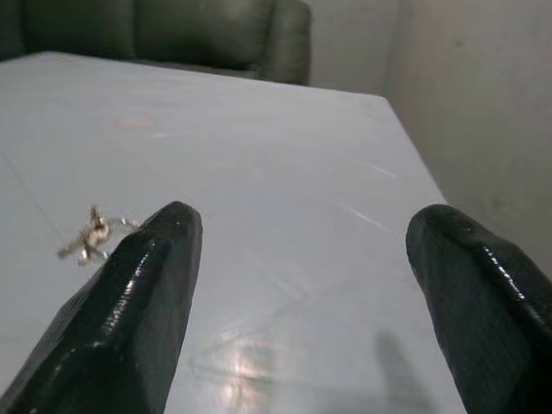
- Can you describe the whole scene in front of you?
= I'm looking across a smooth, pale grey table with a small, blurry, shiny metallic object on its left side, partly hidden by one of my dark gripper fingers. Behind the table is a dark green padded seat or sofa, and a plain wall stands to the right.
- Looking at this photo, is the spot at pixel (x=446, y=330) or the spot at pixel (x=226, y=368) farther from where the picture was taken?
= spot at pixel (x=226, y=368)
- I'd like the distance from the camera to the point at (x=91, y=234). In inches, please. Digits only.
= 11.1
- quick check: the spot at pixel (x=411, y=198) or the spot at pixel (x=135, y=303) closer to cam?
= spot at pixel (x=135, y=303)
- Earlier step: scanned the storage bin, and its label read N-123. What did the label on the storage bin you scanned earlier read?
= N-123
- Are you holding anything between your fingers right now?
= No, nothing.
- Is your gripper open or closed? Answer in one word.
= Open
